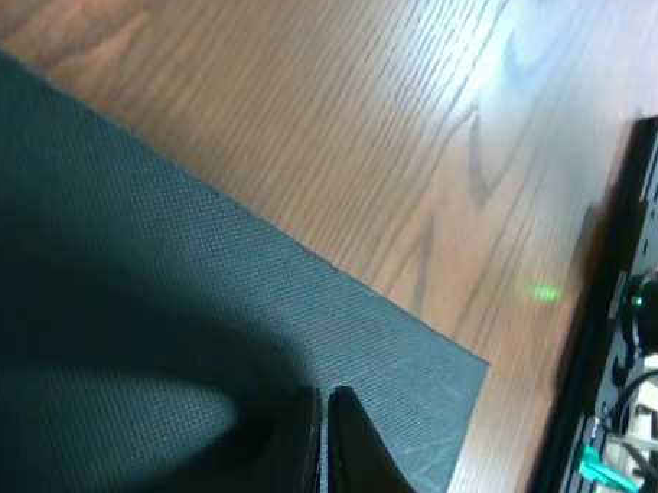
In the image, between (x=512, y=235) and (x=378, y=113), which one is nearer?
(x=378, y=113)

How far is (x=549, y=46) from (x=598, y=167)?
0.122 meters

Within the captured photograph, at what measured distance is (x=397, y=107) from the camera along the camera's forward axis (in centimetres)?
26.3

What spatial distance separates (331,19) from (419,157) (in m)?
0.090

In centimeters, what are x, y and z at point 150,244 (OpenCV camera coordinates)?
(-3.3, 0.0, 8.5)

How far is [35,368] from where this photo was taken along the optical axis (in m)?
0.075

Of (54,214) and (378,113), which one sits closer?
(54,214)

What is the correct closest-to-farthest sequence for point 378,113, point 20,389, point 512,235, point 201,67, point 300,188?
point 20,389 < point 201,67 < point 300,188 < point 378,113 < point 512,235

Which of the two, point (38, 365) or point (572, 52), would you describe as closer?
point (38, 365)

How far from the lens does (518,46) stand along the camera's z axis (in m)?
0.338

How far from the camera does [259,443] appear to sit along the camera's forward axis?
93 millimetres

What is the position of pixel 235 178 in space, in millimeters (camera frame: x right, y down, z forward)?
(-40, -30, 203)

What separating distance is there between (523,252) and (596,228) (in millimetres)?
123

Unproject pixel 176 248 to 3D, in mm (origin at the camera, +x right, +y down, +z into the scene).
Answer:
(-29, 0, 88)

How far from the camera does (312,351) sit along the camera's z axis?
3.96 inches

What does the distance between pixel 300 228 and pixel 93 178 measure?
0.146 m

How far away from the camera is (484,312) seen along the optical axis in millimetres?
315

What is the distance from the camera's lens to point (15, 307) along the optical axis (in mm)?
74

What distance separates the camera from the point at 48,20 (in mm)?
158

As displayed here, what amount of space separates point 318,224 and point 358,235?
0.088 ft

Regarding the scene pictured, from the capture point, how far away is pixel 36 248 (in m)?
0.076

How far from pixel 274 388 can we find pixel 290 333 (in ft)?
0.038

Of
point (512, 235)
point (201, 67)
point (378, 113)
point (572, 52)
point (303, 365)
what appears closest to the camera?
point (303, 365)
